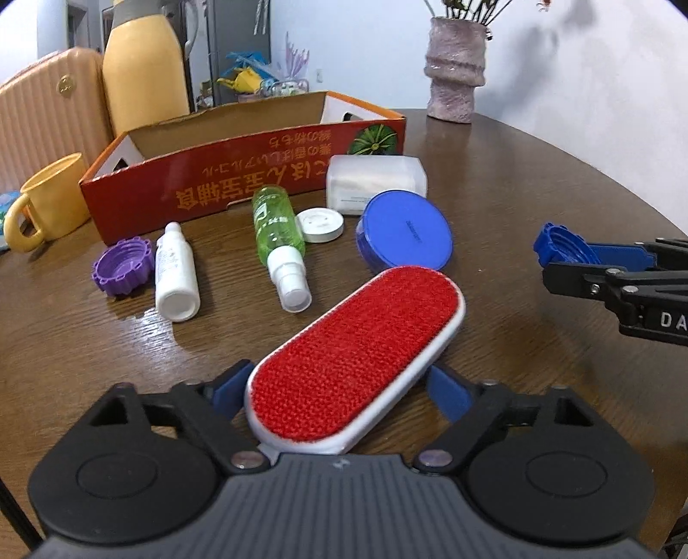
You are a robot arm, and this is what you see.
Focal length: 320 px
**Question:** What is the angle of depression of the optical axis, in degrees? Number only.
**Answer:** 42

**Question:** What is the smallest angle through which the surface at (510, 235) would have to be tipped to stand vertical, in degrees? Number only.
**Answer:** 90

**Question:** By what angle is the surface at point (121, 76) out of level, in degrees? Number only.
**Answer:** 86

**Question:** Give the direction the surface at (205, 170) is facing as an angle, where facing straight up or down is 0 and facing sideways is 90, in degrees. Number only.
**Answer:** 87

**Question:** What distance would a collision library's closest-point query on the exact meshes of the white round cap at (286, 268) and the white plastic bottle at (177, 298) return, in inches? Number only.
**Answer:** 1.8

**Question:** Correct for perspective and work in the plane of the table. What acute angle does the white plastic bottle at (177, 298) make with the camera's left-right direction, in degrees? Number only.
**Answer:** 68

